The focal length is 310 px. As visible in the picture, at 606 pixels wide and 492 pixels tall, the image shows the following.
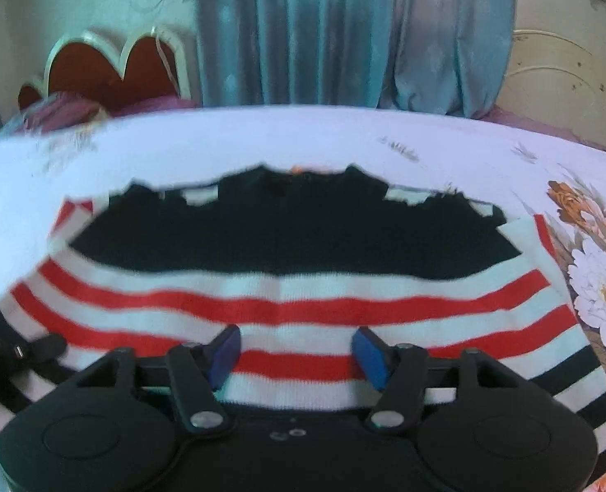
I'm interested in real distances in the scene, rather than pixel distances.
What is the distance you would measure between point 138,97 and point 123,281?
168.7 cm

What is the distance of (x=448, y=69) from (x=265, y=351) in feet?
4.937

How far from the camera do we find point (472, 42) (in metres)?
1.024

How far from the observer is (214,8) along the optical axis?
1.086 m

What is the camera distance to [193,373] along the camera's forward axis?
7.4 cm

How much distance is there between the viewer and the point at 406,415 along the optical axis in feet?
0.184

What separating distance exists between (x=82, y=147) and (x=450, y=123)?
63.2cm

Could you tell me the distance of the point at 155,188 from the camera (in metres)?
0.298

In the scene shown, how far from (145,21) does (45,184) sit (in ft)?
4.752

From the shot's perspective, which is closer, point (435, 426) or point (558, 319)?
point (435, 426)

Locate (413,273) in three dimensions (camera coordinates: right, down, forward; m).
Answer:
(0.079, 0.019, 0.206)

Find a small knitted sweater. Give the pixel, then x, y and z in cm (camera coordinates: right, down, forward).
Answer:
[297, 277], at (-0.3, 2.1, 20.3)

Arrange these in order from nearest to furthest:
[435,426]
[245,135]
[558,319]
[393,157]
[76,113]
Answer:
[435,426]
[558,319]
[393,157]
[245,135]
[76,113]

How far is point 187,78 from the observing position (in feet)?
4.460

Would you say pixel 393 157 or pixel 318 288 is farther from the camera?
pixel 393 157

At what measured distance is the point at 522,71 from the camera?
113.6 centimetres

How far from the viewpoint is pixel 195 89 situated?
1402 mm

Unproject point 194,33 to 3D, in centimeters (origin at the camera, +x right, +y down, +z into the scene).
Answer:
(-53.5, -107.1, 118.0)
